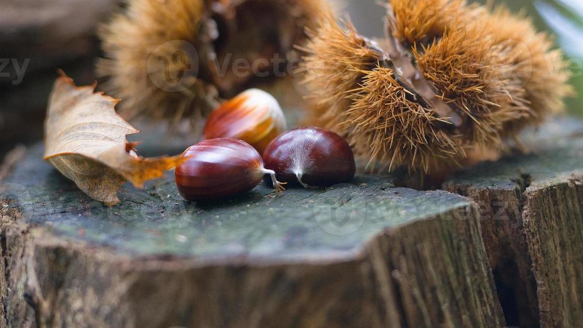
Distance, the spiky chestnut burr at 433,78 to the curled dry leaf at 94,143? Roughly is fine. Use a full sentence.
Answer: Measured point to point, the spiky chestnut burr at 433,78 and the curled dry leaf at 94,143 are 104 millimetres apart.
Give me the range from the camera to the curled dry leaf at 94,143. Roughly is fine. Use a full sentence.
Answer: In camera coordinates, the curled dry leaf at 94,143 has a depth of 202 millimetres.
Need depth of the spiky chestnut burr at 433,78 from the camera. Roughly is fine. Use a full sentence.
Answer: The camera is separated from the spiky chestnut burr at 433,78 by 219 millimetres.
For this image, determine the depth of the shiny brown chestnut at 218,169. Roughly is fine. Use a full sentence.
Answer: The distance between the camera and the shiny brown chestnut at 218,169 comes out to 198 millimetres.
